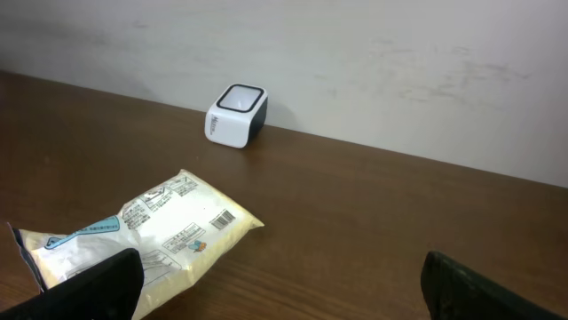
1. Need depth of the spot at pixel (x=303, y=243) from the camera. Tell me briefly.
35.2cm, roughly.
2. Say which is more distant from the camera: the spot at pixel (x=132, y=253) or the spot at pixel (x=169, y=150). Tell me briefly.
Probably the spot at pixel (x=169, y=150).
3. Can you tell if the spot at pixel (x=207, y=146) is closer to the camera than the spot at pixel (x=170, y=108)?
yes
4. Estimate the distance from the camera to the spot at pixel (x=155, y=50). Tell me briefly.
Depth: 67.4cm.
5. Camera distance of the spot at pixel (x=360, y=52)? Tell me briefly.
Its depth is about 54.1cm.
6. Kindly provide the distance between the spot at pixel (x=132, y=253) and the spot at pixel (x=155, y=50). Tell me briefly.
69.6cm or so.
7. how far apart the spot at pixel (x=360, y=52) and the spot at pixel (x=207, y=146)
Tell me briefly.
Roughly 34.0cm.
